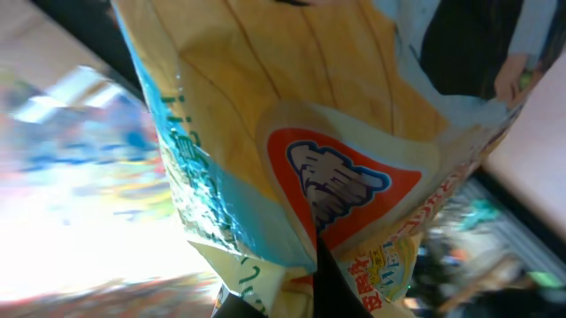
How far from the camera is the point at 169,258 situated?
162.7cm

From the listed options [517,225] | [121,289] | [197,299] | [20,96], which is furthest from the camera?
[197,299]

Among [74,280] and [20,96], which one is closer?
[20,96]

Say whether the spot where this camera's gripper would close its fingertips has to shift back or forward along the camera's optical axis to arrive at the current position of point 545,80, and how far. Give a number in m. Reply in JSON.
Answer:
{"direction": "forward", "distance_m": 0.095}

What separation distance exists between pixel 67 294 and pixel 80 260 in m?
0.332

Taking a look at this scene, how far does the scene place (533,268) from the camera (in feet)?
1.019

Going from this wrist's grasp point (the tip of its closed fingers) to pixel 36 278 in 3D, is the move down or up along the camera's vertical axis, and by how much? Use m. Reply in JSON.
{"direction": "down", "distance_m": 0.486}

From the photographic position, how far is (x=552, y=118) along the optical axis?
0.659 ft

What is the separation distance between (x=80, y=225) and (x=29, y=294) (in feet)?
1.739

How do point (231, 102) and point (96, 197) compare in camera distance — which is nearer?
point (231, 102)

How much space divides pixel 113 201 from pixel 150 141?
12.91 inches

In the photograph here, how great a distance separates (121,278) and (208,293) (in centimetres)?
99.5

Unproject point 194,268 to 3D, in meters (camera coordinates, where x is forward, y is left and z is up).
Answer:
(1.882, 0.568, -0.728)

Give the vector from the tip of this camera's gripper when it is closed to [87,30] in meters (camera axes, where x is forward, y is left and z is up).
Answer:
(0.137, 0.158, 0.139)

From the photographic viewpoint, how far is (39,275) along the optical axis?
1.207m

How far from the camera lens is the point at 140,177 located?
105.6 cm

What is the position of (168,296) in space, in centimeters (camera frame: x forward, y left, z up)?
(204.5, 80.3, -99.7)

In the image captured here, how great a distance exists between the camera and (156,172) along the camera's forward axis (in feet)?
3.528

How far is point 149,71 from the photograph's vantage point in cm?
6.5

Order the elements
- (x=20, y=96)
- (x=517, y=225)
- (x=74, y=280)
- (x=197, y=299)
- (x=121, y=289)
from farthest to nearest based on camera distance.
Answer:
(x=197, y=299)
(x=121, y=289)
(x=74, y=280)
(x=20, y=96)
(x=517, y=225)

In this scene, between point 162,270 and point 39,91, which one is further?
point 162,270

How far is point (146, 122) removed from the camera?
2.915 feet

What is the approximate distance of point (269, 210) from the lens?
0.069 metres

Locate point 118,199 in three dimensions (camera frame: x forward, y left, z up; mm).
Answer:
(1087, 615, -159)

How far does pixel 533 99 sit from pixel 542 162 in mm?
62

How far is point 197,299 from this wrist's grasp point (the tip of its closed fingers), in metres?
2.618

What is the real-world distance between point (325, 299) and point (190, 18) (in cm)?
6.8
